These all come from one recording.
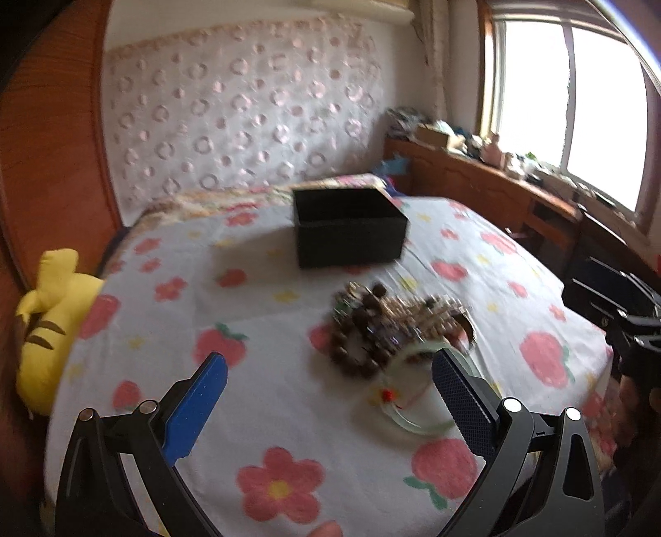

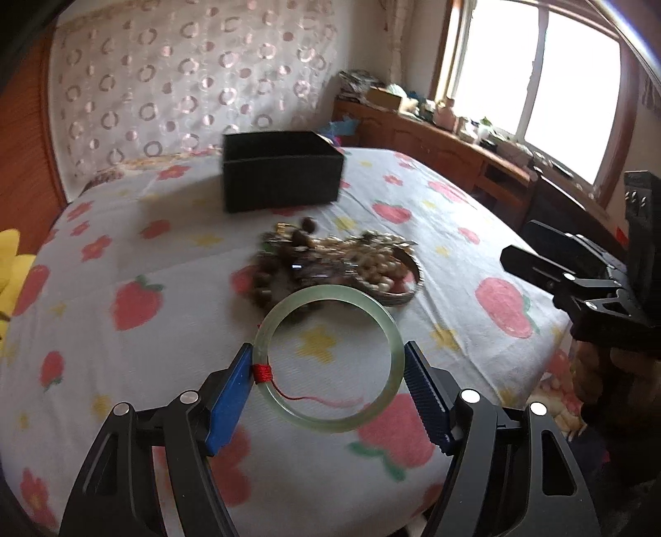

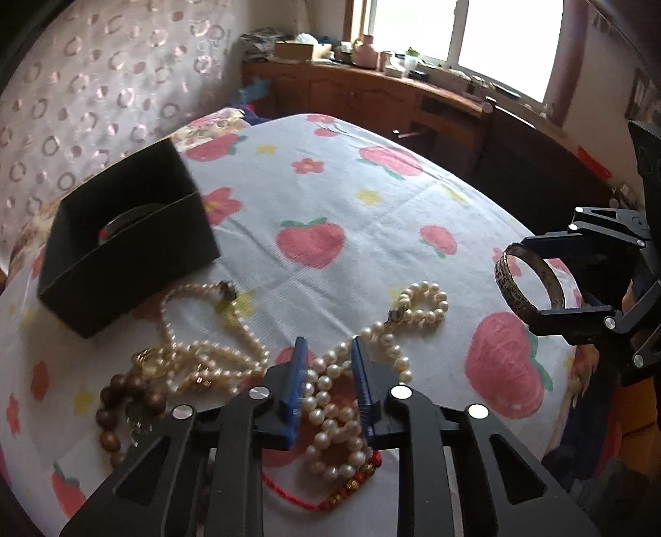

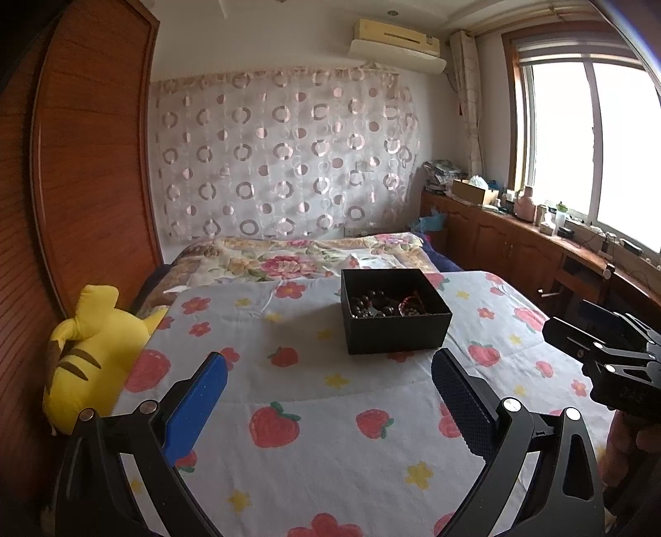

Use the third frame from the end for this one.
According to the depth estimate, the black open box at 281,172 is nine inches from the camera.
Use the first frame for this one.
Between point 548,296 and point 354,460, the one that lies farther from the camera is point 548,296.
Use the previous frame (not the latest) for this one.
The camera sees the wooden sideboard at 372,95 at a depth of forty-one inches.
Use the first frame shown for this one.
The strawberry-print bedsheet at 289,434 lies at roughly six inches from the camera.
